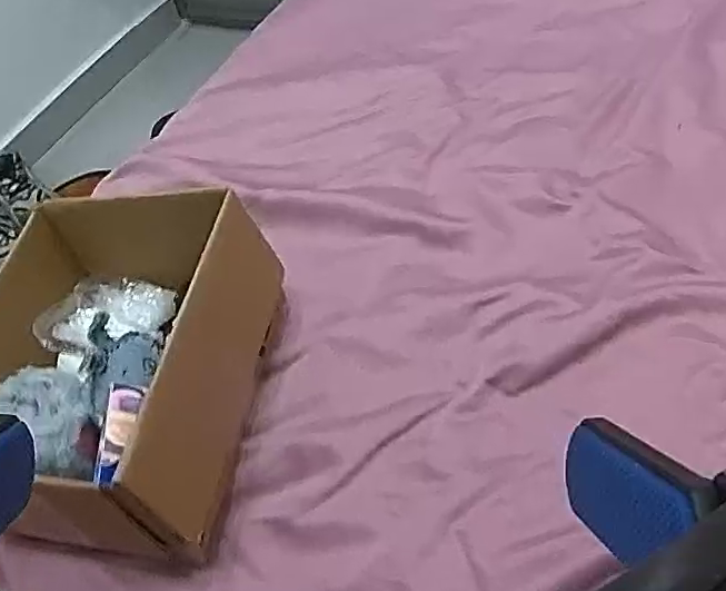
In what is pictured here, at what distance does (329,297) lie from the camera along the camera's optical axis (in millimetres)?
525

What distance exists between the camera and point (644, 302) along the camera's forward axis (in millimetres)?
436

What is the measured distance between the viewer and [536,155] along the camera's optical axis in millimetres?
556

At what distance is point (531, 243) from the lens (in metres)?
0.508

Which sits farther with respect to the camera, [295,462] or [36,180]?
[36,180]

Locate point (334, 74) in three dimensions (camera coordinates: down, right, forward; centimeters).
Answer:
(-18.5, -2.3, 68.1)

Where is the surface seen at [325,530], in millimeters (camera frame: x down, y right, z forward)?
(121, -18, 418)

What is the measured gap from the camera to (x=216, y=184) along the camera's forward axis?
617 millimetres

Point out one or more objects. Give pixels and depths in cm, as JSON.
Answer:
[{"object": "box", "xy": [208, 381], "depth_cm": 43.0}, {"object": "sheet", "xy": [610, 213], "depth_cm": 49.4}]

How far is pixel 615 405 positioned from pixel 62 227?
367mm

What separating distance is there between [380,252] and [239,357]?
130 mm

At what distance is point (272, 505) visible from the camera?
43.8 cm

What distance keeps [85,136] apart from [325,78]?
3.625ft

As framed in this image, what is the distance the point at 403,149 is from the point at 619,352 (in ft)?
0.806

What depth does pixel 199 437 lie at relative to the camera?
41.9cm

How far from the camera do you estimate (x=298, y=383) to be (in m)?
0.486

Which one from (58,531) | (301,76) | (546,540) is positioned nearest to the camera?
(546,540)

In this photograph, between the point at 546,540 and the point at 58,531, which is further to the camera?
the point at 58,531
